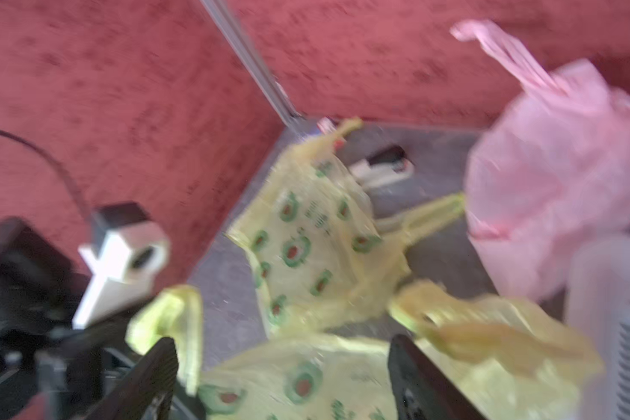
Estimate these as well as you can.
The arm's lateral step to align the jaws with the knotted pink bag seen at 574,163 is 29.5 cm right.
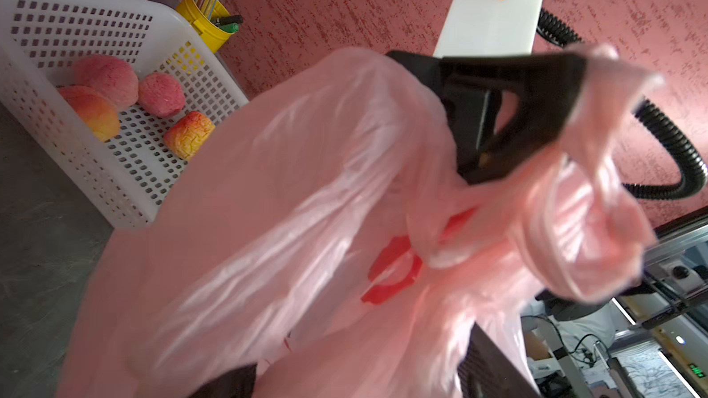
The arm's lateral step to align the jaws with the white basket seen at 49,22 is 33.1 cm left.
